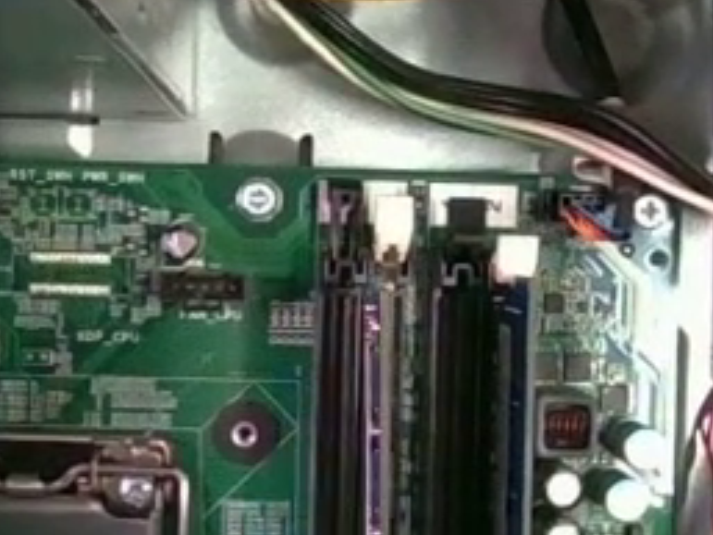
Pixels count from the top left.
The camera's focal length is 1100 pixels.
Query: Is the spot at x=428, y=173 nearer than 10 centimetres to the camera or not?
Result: No
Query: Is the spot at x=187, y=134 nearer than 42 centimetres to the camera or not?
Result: Yes
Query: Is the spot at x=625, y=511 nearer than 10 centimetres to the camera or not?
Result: No
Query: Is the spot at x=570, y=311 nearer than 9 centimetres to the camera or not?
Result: No
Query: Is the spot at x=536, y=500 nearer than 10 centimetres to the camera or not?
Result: No
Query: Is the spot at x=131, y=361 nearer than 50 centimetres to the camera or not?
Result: Yes
